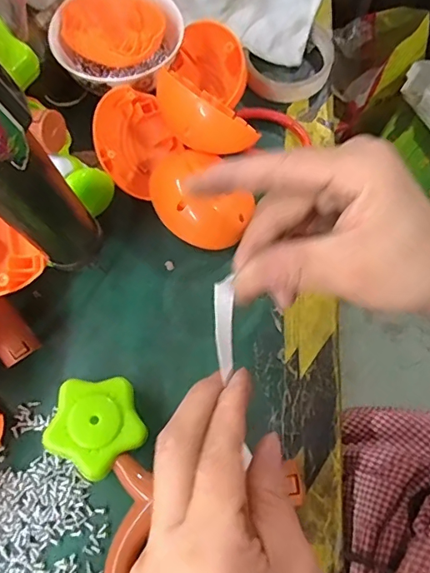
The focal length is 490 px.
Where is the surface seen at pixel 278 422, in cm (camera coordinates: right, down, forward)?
(4.8, 10.3, 36.6)

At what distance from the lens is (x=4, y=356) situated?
0.36 m

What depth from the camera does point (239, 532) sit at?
17.3cm

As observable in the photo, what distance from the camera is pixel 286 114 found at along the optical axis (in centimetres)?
44.7

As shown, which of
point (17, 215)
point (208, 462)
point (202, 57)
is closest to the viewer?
point (208, 462)

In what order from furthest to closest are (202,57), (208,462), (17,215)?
(202,57)
(17,215)
(208,462)

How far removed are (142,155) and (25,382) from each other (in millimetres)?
214

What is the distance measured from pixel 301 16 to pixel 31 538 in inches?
19.31

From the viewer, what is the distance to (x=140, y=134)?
1.390 feet

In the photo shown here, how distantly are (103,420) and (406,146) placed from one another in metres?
0.85

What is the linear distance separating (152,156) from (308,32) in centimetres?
18.6

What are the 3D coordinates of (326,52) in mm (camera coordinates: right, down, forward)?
(104, -220, 459)

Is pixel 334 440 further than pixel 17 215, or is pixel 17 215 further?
pixel 334 440

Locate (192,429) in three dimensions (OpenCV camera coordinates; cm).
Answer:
(-0.9, 5.9, 19.9)

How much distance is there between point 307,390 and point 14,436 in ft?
0.73

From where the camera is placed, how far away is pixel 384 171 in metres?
0.20

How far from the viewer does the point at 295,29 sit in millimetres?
454

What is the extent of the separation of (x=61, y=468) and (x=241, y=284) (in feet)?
0.79

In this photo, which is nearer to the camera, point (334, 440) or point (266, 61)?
point (334, 440)

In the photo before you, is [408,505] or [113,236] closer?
[408,505]

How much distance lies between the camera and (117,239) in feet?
1.31

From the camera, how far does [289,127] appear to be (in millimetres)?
437

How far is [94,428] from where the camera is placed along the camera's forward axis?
0.33 meters
